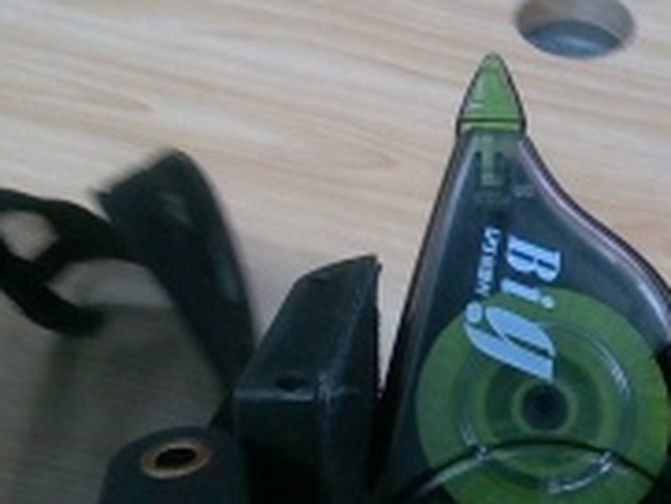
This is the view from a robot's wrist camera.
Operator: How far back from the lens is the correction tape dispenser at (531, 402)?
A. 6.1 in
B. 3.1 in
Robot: B
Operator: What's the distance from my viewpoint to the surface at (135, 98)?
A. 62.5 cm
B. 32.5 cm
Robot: B
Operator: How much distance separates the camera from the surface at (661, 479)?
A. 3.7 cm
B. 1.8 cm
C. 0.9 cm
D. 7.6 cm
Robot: D
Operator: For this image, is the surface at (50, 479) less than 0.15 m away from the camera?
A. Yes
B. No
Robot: B
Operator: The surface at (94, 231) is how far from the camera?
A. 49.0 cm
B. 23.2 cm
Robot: B
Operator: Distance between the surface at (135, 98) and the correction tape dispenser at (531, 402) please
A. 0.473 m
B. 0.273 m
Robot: B
